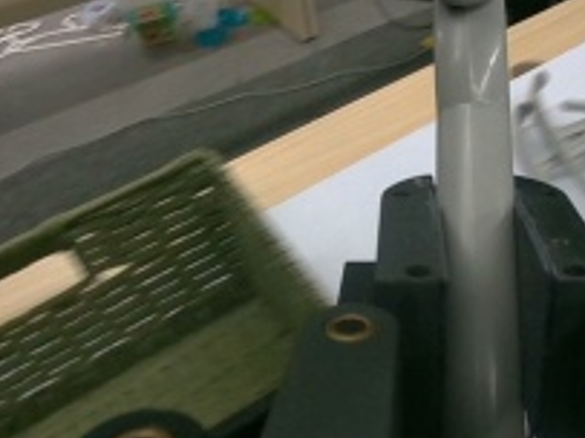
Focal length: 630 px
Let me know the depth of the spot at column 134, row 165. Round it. 171 cm.
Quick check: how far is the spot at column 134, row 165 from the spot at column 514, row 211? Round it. 168 cm.
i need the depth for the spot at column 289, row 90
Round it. 183 cm.
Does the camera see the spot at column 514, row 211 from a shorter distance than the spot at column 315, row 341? No.
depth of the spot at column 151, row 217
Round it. 39 cm.
